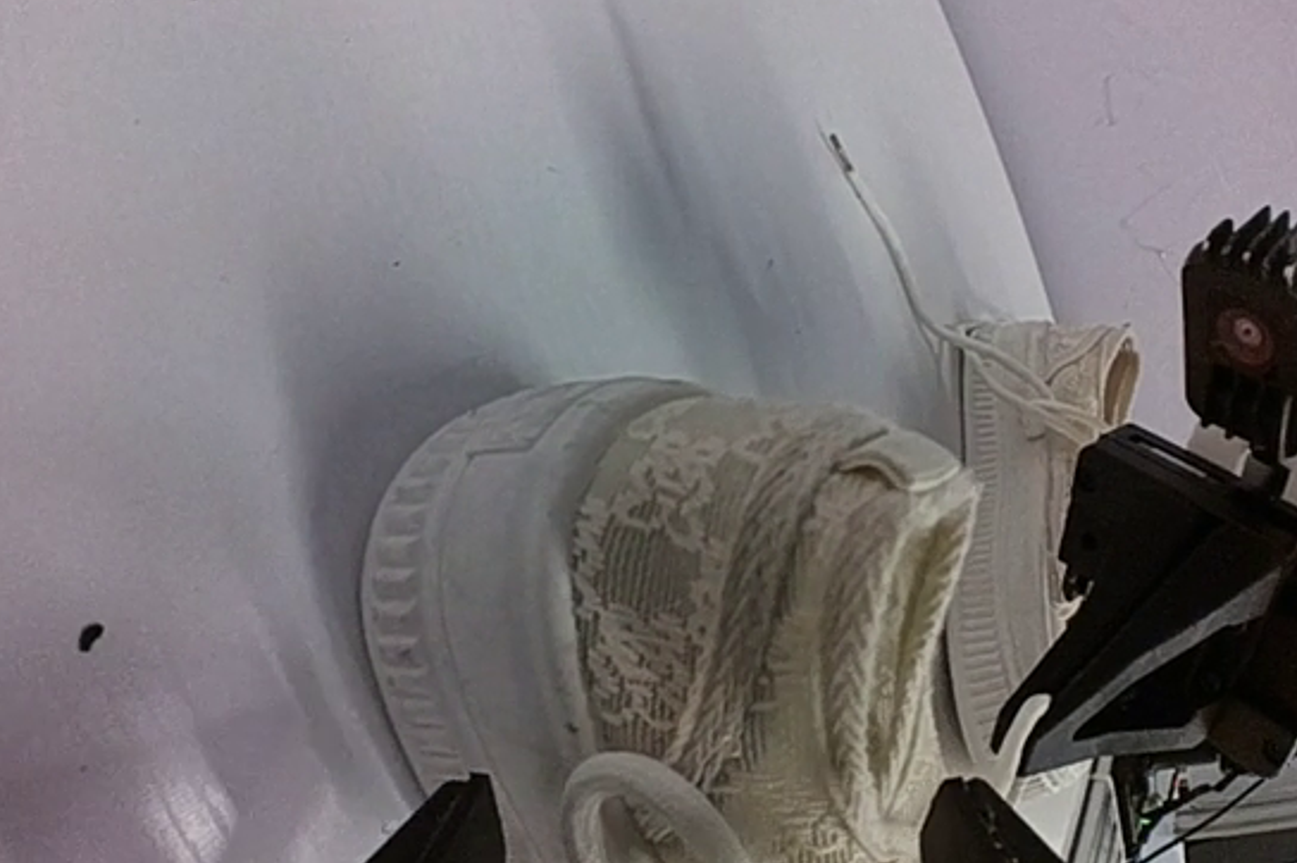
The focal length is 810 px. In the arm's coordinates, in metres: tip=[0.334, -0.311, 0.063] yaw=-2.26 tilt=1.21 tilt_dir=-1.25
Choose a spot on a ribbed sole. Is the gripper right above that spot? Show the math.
Ribbed sole: pixel (466, 580)
Going straight down, the gripper lands at: (703, 814)
Gap right in the picture ≈ -0.022 m
Gap up in the picture ≈ 0.031 m
Picture right, in the arm's axes = (cos(yaw), sin(yaw)) = (cos(-2.26), sin(-2.26)) = (-0.636, -0.772)
Picture up, in the arm's axes = (-sin(yaw), cos(yaw)) = (0.772, -0.636)
Move = gap right × picture right + gap up × picture up = -0.022 × (-0.636, -0.772) + 0.031 × (0.772, -0.636) = (0.038, -0.003) m
New position = tip + move = (0.334, -0.311) + (0.038, -0.003) = (0.372, -0.314) m
Length of the move = √(0.038² + (-0.003)²) = 0.038 m
Lined up (within 0.02 m)? 0.038 ≥ 0.02, so no
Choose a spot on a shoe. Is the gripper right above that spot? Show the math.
Shoe: pixel (656, 604)
Going straight down, the gripper lands at: (703, 814)
Gap right in the picture ≈ -0.010 m
Gap up in the picture ≈ 0.027 m
Picture right, in the arm's axes = (cos(yaw), sin(yaw)) = (cos(-2.26), sin(-2.26)) = (-0.636, -0.772)
Picture up, in the arm's axes = (-sin(yaw), cos(yaw)) = (0.772, -0.636)
Move = gap right × picture right + gap up × picture up = -0.010 × (-0.636, -0.772) + 0.027 × (0.772, -0.636) = (0.027, -0.009) m
New position = tip + move = (0.334, -0.311) + (0.027, -0.009) = (0.361, -0.320) m
Length of the move = √(0.027² + (-0.009)²) = 0.028 m
Lined up (within 0.02 m)? 0.028 ≥ 0.02, so no
